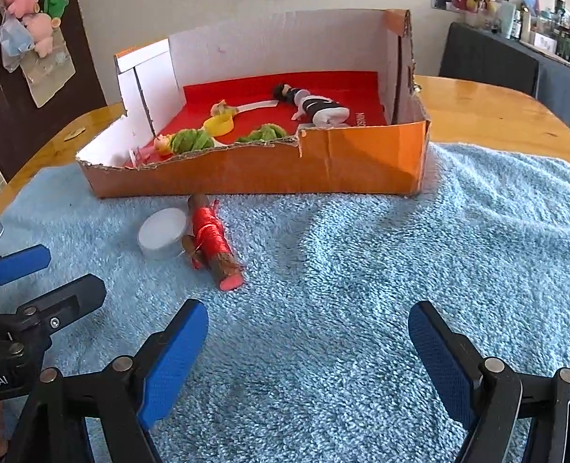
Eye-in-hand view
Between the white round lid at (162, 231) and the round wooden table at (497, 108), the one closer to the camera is the white round lid.
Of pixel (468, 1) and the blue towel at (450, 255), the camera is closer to the blue towel at (450, 255).
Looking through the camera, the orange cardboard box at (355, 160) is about 16 centimeters away.
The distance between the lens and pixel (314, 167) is 17 centimeters.
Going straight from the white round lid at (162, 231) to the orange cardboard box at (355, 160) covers 12 centimeters.
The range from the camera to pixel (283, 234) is 17 centimeters.
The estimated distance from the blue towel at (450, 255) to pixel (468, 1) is 132 centimeters.
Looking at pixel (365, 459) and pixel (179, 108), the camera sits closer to pixel (365, 459).
